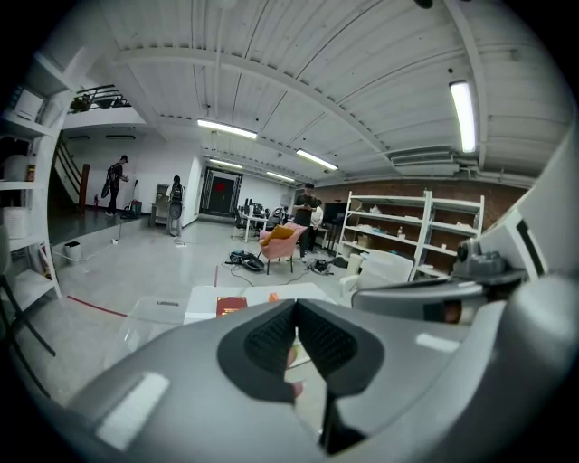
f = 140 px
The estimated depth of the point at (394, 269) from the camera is 109.9 centimeters.
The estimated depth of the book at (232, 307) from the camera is 65.4 centimeters.
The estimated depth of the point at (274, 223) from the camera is 434.5 centimeters.
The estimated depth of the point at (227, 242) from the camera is 336.3 centimeters.
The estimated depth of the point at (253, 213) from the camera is 381.7 centimeters.
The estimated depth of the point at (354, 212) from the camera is 344.5 centimeters.
